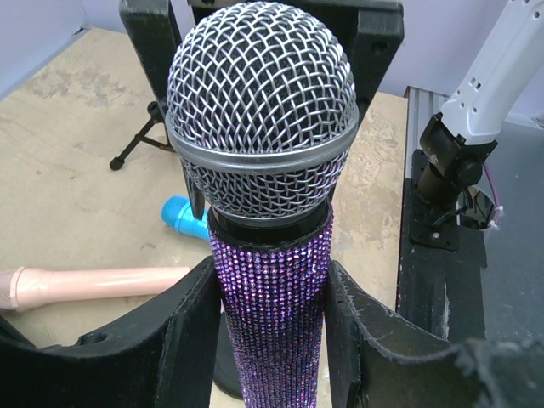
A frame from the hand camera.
**Question:** At what distance from the camera does point (342, 340) appear?
**Answer:** 9.4 centimeters

**Question:** Estimate how far from the lens point (542, 205) is.
**Answer:** 57.6 centimeters

**Question:** What's the additional depth of point (528, 135) compared with point (511, 86)?
**Answer:** 30.3 centimeters

**Question:** Say the depth of the glittery purple microphone located at (271, 324).
**Answer:** 12.2 centimeters

**Question:** Which of point (183, 291) or point (528, 280) is the shorter distance from the camera?
**Answer:** Point (183, 291)

**Question:** Let me know the depth of point (137, 179).
**Answer:** 56.4 centimeters

